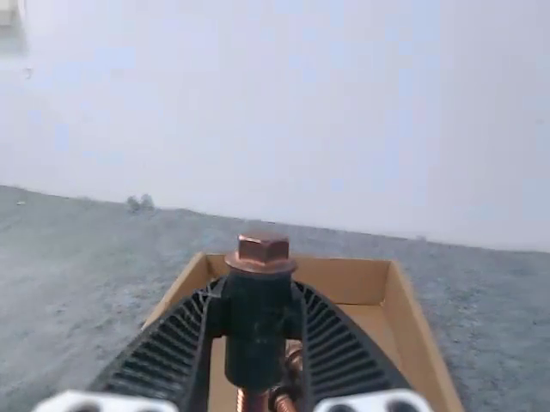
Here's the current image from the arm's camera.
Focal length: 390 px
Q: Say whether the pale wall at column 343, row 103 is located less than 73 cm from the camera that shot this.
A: Yes.
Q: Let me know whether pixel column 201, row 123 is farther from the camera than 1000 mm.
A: No.
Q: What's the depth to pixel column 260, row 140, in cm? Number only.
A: 47.6
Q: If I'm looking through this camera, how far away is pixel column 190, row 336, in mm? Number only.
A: 96
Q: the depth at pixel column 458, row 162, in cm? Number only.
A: 41.2
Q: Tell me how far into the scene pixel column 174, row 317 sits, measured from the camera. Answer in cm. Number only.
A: 10.1
